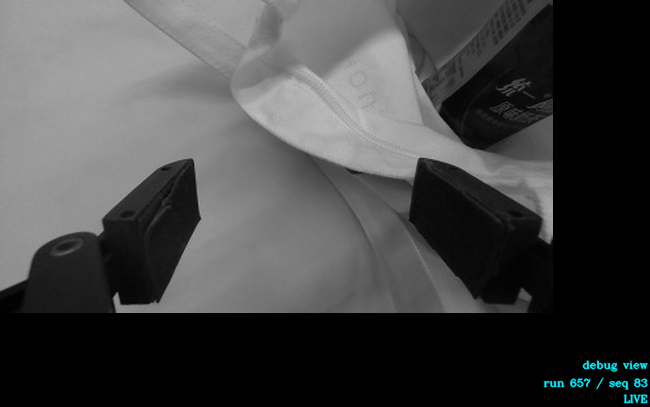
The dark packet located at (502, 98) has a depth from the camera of 12.4 cm.
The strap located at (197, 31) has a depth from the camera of 14.4 cm.
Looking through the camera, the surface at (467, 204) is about 7.0 cm away.
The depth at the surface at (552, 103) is 11.4 cm.
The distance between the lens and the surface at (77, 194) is 16.3 cm.
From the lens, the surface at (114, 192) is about 16.6 cm away.
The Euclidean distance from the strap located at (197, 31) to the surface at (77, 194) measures 11.6 cm.
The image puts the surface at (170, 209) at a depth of 7.7 cm.
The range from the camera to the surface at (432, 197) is 8.3 cm.
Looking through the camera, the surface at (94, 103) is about 18.4 cm away.
